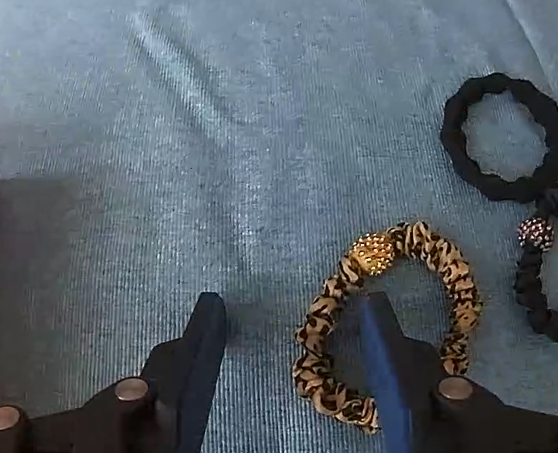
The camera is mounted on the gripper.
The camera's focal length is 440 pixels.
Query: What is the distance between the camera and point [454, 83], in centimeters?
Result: 16.3 cm
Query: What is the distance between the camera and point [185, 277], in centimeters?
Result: 13.2 cm
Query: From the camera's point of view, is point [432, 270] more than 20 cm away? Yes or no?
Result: No
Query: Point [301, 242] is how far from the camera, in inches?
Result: 5.4 in
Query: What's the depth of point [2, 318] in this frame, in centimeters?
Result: 12.4 cm
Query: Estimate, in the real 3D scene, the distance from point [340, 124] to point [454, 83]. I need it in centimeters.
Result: 5.5 cm
